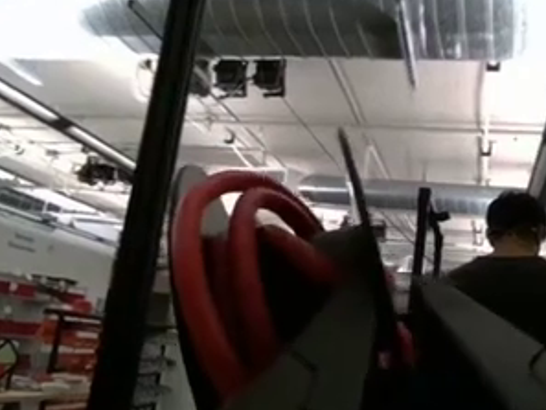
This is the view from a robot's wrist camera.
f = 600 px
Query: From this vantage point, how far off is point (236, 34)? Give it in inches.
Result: 108.1 inches.
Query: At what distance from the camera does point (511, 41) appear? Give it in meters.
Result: 2.383 meters.
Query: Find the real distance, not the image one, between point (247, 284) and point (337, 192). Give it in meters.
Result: 5.339 meters.
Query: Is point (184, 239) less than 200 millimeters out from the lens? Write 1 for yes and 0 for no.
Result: 1
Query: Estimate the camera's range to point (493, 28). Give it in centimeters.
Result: 235.4 centimeters.
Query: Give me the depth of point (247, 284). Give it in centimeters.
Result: 11.2 centimeters.
